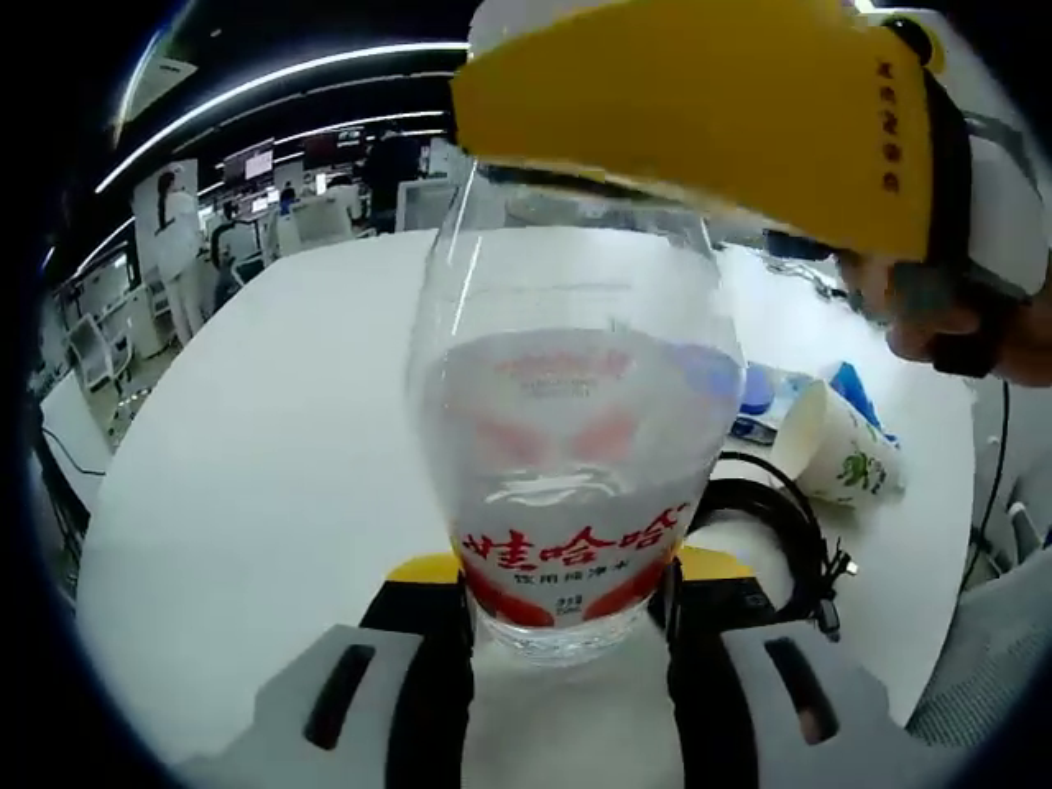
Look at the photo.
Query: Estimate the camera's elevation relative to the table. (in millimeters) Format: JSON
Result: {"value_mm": 150}
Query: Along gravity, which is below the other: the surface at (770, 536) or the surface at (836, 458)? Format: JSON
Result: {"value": "surface at (770, 536)"}
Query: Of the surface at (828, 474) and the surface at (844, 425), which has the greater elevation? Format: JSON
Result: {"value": "surface at (844, 425)"}
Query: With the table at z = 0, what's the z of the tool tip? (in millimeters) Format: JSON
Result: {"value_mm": 35}
